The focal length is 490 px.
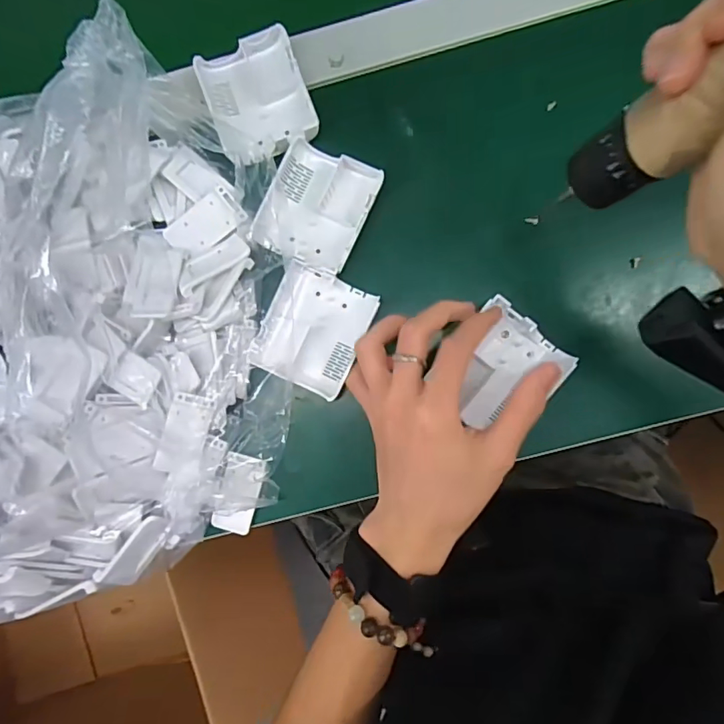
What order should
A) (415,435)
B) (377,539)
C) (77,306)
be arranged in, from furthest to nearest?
(77,306) > (377,539) > (415,435)

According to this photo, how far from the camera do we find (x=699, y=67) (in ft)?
0.572

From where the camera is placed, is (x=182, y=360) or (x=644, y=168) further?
(x=182, y=360)

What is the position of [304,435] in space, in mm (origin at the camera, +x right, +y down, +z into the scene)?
(-41, 54, 353)

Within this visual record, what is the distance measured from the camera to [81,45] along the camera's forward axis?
26.8cm

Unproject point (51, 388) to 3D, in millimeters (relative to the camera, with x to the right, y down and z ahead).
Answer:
(-195, 17, 306)

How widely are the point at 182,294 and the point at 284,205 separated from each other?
0.095 m

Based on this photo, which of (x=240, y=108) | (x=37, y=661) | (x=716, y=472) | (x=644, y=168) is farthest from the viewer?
(x=37, y=661)

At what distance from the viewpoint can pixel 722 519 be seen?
2.736 feet

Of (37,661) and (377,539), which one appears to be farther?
(37,661)

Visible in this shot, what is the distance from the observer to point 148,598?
113.0 centimetres

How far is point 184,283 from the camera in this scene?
32.7 cm

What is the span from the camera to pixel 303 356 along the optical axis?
34.4cm

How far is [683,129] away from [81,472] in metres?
0.363

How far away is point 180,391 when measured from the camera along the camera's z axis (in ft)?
1.053

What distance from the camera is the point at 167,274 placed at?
33.4cm

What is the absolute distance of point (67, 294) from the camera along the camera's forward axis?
0.322 meters

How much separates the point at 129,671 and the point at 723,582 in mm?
1268

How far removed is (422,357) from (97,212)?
0.808 feet

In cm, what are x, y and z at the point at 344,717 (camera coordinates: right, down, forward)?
(-1.0, 20.5, 28.0)

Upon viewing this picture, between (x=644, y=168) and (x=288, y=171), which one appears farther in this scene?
(x=288, y=171)

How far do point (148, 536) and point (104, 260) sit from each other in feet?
0.622

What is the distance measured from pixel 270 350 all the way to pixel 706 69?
26.7cm
